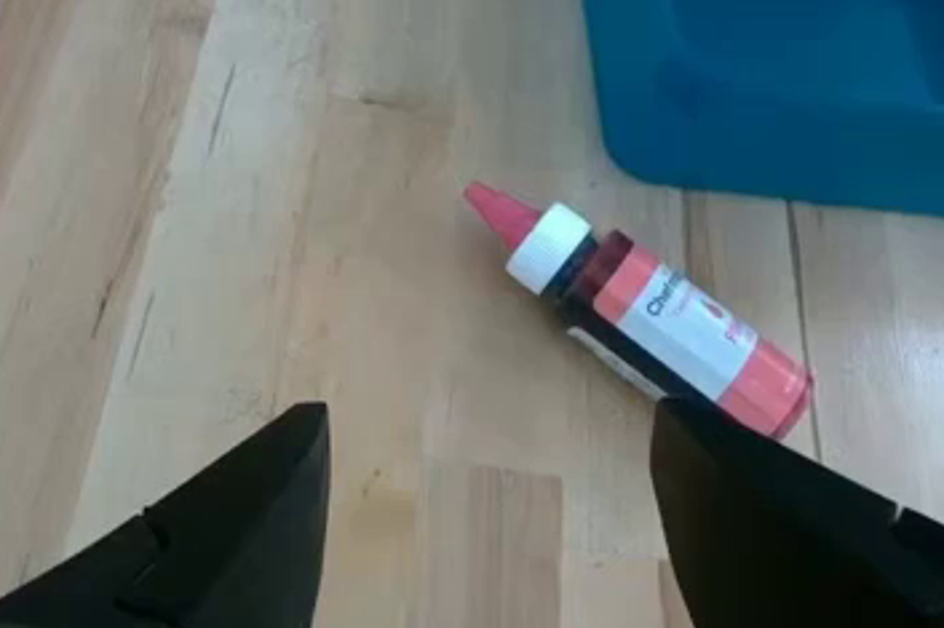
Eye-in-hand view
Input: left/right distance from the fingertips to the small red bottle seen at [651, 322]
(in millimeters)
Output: right by 53 mm
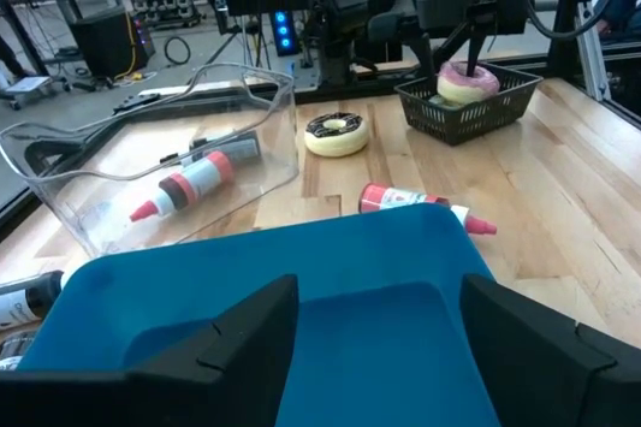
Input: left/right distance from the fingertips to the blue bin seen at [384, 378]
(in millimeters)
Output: right by 13 mm
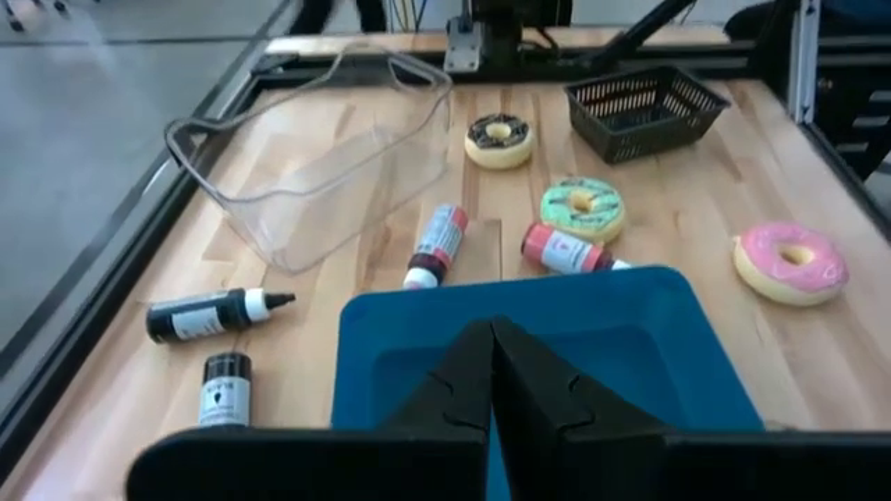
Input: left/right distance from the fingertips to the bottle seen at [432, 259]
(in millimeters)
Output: left by 27 mm
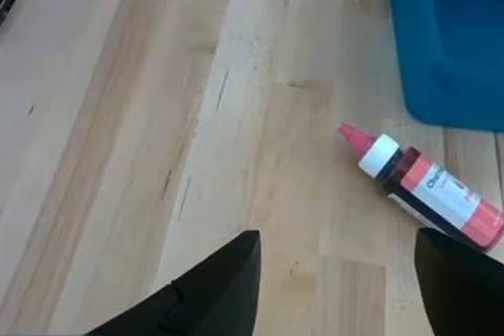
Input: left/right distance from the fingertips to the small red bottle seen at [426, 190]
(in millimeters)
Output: right by 59 mm
